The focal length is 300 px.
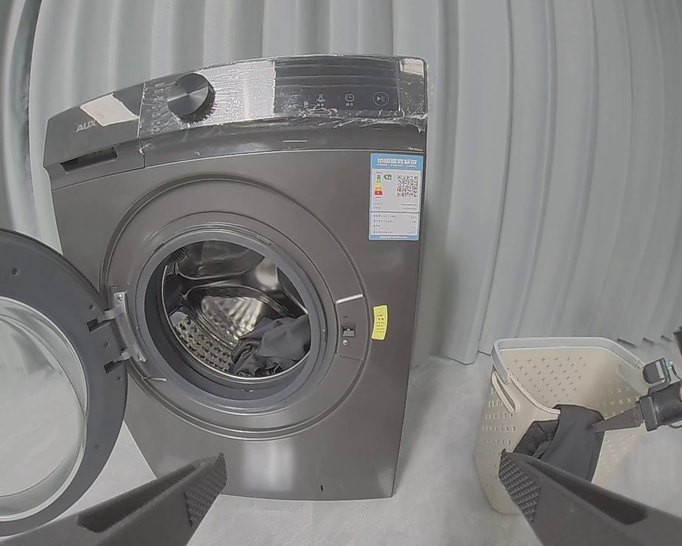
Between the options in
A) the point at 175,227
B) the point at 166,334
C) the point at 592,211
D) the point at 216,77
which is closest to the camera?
the point at 216,77

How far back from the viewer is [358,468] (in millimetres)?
527

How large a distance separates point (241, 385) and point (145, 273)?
281 mm

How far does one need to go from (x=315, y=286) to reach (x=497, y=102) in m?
0.881

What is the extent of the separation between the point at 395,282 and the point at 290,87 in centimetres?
29.0

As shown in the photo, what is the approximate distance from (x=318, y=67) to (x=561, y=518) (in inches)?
17.27

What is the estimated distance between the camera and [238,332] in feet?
2.522

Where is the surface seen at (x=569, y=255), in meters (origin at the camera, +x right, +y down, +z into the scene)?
(0.885, -0.090, 0.965)

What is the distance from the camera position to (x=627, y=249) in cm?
97.9

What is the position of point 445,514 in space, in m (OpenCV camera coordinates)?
(0.239, 0.554, 0.520)

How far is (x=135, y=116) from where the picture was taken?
13.52 inches

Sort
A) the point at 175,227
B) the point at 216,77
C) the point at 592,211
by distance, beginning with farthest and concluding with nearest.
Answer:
the point at 592,211
the point at 175,227
the point at 216,77

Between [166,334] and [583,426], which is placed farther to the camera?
[166,334]

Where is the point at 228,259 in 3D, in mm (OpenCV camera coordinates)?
(-280, -37, 715)

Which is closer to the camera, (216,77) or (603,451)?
(216,77)

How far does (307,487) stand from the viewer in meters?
0.549

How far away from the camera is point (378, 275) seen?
0.409 metres

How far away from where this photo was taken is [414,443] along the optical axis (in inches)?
29.45

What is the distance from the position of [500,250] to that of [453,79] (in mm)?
624

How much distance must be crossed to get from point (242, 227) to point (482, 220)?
33.03 inches

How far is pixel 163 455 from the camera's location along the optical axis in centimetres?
53.7

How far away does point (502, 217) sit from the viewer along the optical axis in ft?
3.247

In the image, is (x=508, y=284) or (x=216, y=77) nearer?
(x=216, y=77)
